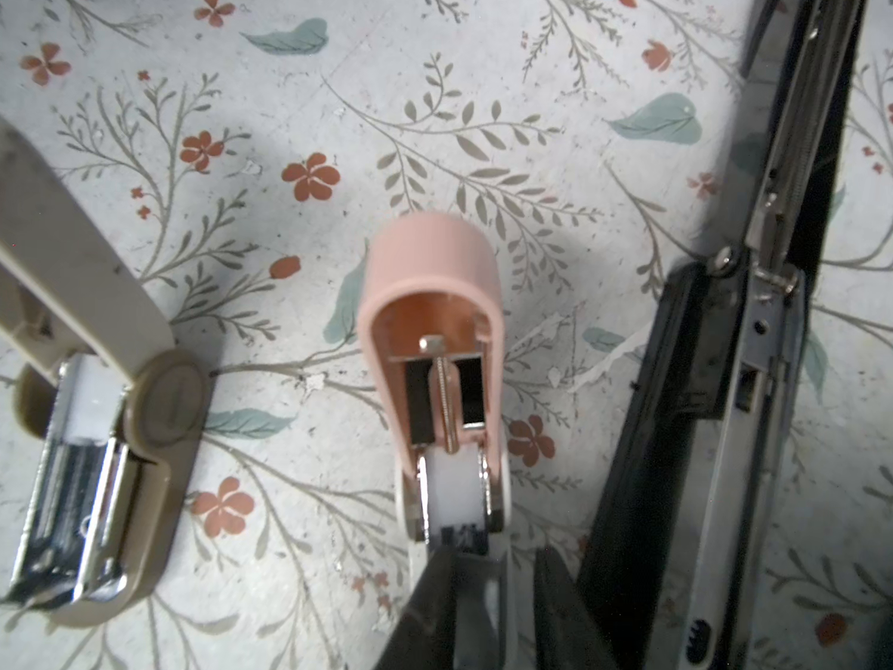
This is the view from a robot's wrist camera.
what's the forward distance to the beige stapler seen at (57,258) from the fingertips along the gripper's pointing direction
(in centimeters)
1.0 centimeters

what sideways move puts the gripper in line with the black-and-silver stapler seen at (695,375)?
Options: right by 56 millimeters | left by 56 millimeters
right by 56 millimeters

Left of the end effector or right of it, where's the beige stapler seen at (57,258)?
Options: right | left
left

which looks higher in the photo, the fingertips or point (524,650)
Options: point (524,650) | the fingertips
the fingertips

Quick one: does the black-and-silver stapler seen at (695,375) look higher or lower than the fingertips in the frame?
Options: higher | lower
higher

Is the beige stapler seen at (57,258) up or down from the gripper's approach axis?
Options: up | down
up

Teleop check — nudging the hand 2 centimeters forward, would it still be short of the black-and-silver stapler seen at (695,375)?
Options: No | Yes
Yes

